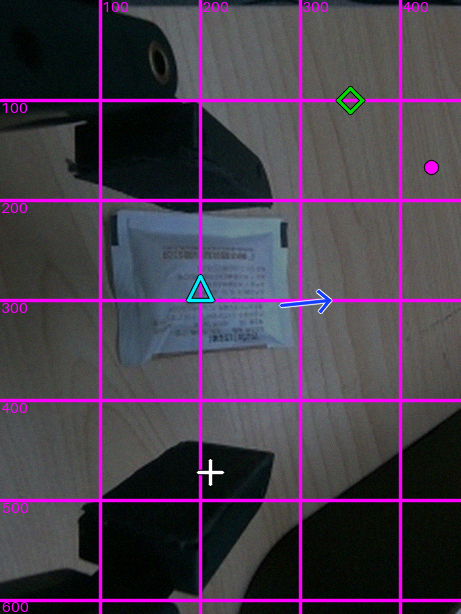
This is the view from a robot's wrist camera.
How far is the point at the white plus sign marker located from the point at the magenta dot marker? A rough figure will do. 7 in
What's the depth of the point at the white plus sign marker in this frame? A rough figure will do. 4 in
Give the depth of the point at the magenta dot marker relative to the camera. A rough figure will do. 8 in
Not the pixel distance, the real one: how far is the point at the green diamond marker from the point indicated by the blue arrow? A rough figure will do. 3 in
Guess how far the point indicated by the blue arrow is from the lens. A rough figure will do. 7 in
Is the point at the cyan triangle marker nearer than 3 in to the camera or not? no
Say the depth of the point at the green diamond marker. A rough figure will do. 7 in
